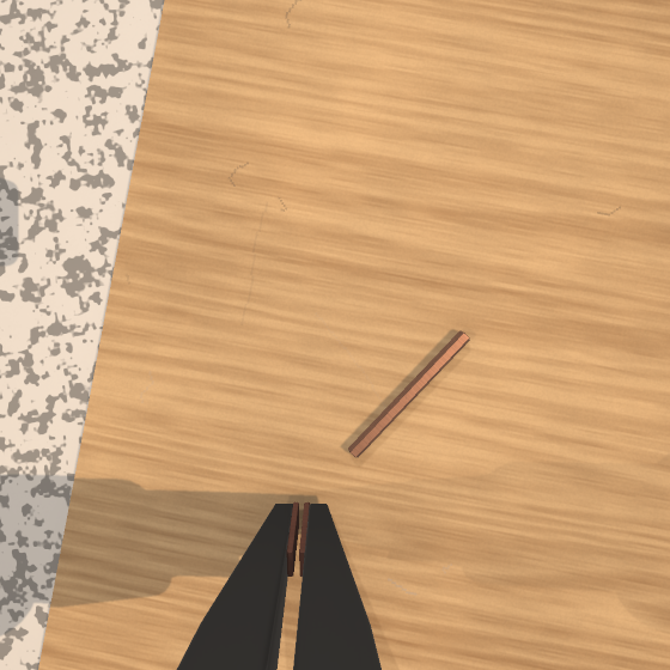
**Question:** How far does the spot at pixel [342, 265] sit from the spot at pixel [456, 123]? Answer in inches. Round it.
**Answer:** 2 inches.

**Question:** So is the spot at pixel [99, 198] further from the camera than 2 inches, would you say? (Y/N)
**Answer:** Y.

**Question:** Say the depth of the spot at pixel [203, 4]. Answer in inches. Round it.
**Answer:** 5 inches.

